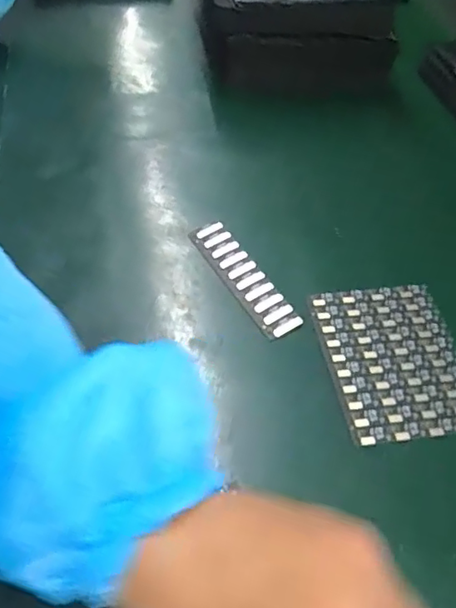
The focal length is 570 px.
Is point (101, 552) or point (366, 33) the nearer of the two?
point (101, 552)

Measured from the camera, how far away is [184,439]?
0.21 m

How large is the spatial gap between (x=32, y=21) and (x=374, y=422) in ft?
1.67

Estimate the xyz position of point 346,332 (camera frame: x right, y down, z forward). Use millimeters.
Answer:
(72, 16, 355)

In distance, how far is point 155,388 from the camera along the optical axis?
219 millimetres

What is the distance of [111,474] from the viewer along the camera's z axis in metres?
0.20

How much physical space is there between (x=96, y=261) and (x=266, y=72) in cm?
23.4

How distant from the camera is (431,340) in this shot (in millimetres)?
358

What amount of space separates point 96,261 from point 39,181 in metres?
0.10

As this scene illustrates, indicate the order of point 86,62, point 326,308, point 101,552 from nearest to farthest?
point 101,552 → point 326,308 → point 86,62

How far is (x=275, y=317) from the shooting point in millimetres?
354

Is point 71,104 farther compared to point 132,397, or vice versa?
point 71,104

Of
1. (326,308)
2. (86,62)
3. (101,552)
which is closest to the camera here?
(101,552)

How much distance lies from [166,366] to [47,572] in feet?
0.26

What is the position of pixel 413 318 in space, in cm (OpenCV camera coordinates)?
(11.6, 0.8, 36.6)

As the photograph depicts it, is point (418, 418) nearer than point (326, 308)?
Yes

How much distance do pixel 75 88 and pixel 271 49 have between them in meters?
0.18

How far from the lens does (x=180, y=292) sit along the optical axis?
14.39 inches

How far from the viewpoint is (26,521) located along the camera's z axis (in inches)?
7.80

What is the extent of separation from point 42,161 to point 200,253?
15.3 cm

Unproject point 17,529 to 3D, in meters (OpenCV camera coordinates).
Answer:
(-0.072, 0.076, 0.198)

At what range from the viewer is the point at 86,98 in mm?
487

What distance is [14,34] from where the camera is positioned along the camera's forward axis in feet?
1.76
